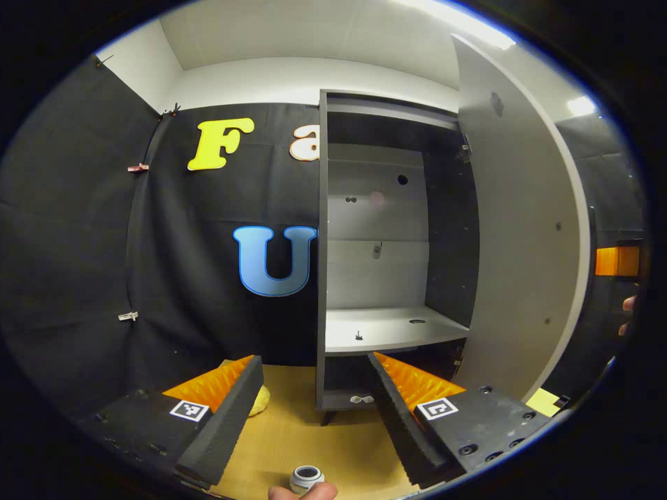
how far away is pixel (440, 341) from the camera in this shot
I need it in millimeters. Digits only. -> 429
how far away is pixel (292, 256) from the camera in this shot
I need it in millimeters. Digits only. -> 836
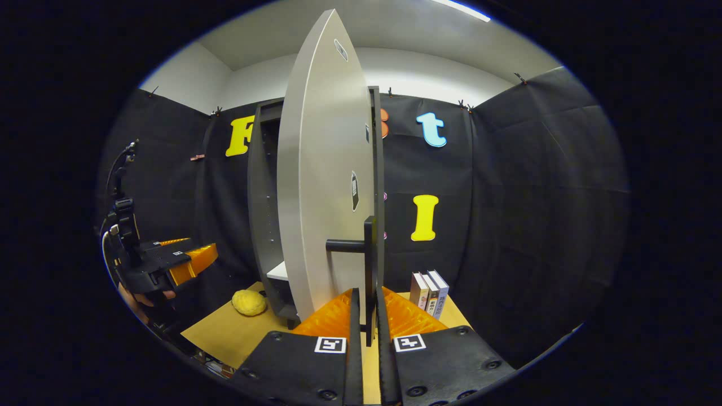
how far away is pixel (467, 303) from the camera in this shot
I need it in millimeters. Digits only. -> 868
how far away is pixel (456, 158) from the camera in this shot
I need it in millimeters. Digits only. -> 967
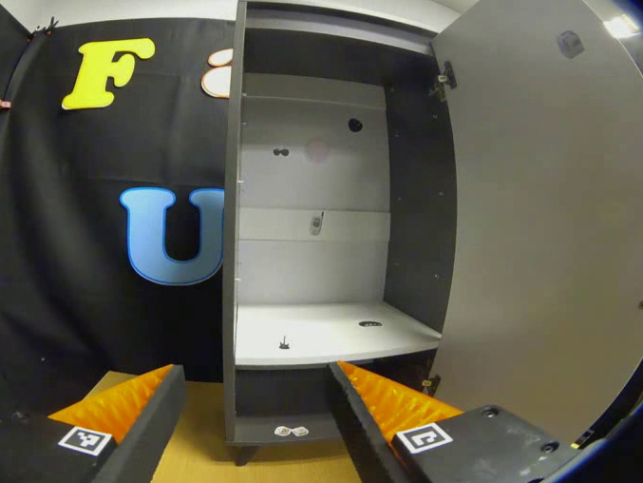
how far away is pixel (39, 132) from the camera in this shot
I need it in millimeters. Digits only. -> 554
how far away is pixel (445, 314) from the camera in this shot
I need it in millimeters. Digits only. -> 492
